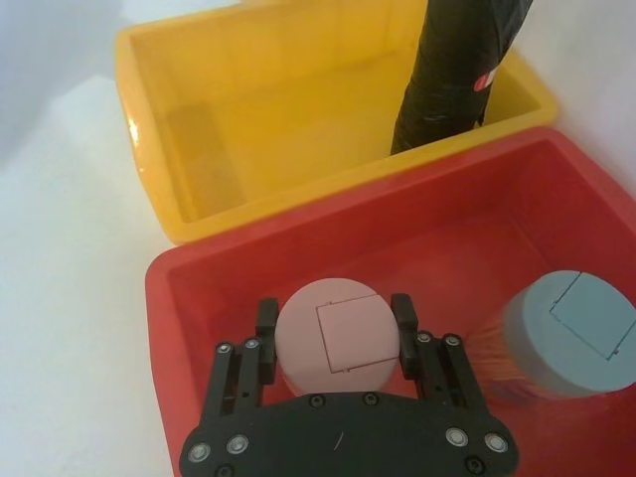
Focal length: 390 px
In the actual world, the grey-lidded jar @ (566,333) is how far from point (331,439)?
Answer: 106 mm
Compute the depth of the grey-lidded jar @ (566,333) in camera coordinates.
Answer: 151 mm
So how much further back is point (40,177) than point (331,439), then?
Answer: 183 mm
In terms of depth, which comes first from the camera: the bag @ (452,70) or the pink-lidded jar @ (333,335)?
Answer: the pink-lidded jar
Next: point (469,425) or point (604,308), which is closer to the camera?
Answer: point (469,425)
